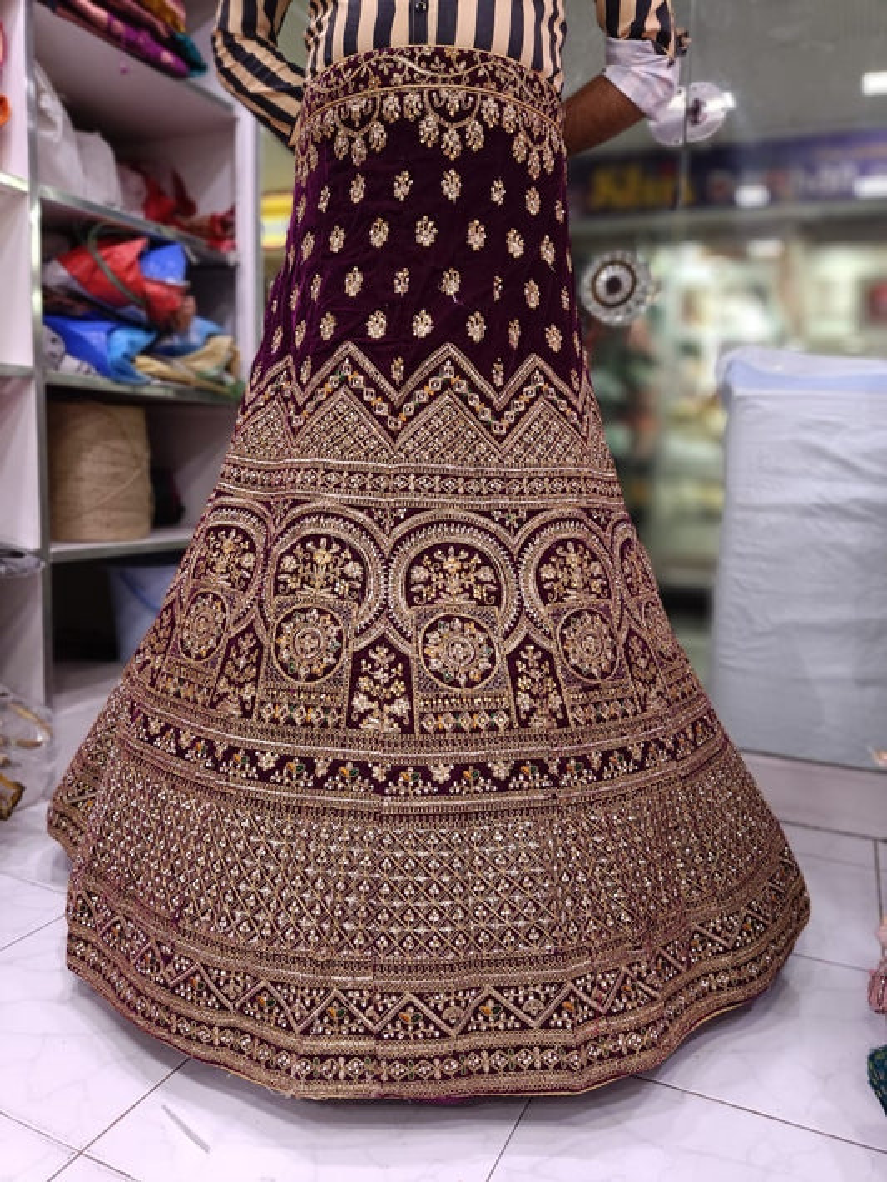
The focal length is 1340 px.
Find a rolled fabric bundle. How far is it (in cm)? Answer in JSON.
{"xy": [99, 471], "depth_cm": 244.0}
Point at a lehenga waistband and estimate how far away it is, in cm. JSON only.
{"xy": [430, 75], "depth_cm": 160.4}
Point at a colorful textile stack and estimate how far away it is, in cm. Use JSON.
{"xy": [133, 317], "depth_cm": 243.0}
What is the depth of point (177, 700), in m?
1.630
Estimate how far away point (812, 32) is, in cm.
245.8
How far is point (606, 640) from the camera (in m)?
1.621
